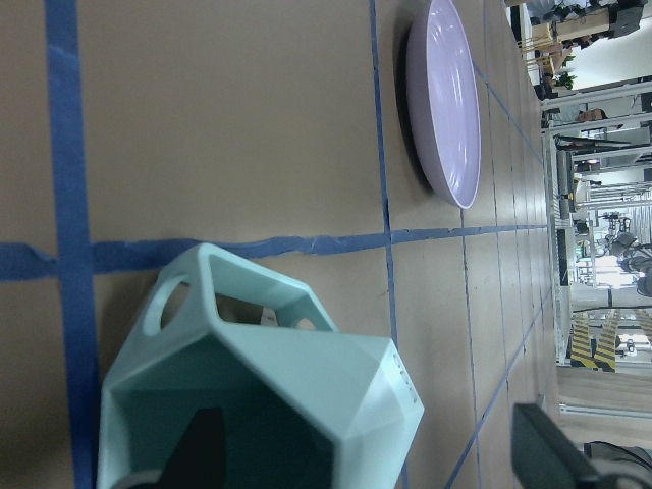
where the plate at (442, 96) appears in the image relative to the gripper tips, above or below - Above
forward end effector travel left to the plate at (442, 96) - 35.2 cm
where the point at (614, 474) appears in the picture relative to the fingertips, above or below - Below
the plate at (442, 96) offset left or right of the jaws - 10.3 cm right
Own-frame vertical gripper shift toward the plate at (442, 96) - Up
